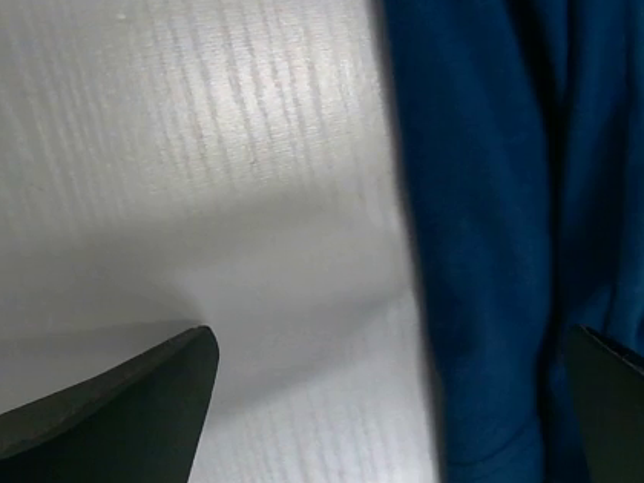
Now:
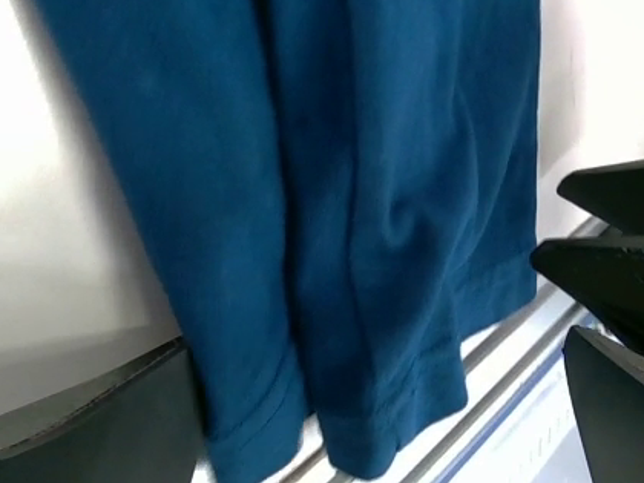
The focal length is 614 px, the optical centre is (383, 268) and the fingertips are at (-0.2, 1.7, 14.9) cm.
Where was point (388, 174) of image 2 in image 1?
[640, 301]
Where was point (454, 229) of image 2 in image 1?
out of view
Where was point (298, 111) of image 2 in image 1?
[571, 245]
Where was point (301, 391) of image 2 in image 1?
[538, 460]
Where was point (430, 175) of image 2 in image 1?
out of view
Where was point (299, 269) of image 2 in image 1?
[553, 364]
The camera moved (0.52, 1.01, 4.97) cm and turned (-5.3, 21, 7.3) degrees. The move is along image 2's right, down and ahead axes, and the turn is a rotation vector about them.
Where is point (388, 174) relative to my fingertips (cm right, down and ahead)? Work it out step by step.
Same point in image 1: (640, 301)
Lens distortion: small
With the camera's turn undone = (640, 301) rotated by (5.3, -21, -7.3) degrees = (400, 227)
Parallax in y = 227 − 174 = 53 px
Pixels from centre = 227 − 268 = -41 px
Depth = (focal length × move down − pixels from centre × move ahead) / parallax = (614 × 1.01 − (-41) × 4.97) / 53 = (620.14 − (-203.77)) / 53 = 823.91 / 53 = 15.5 cm
Right of the camera = (x − centre x) × depth / focal length = (388 − 383) × 15.5 / 614 = 0.1 cm
Down from the camera = (y − centre y) × depth / focal length = (174 − 268) × 15.5 / 614 = -2.4 cm
Offset = (right, down, depth) − fingertips = (0.1, -2.4, 15.5) − (-0.2, 1.7, 14.9) = (0.3, -4.1, 0.6) cm
Would closing now pinch that exact spot? no
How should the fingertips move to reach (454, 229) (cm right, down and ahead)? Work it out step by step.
Same point in image 1: out of view, so can't triangulate
Estimated depth ≈ 17.8 cm
Right of the camera = (x − centre x) × depth / focal length = (454 − 383) × 17.8 / 614 = 2.1 cm
Down from the camera = (y − centre y) × depth / focal length = (229 − 268) × 17.8 / 614 = -1.1 cm
Offset = (right, down, depth) − fingertips = (2.1, -1.1, 17.8) − (-0.2, 1.7, 14.9) = (2.3, -2.8, 2.9) cm
Would closing now pinch that exact spot? no
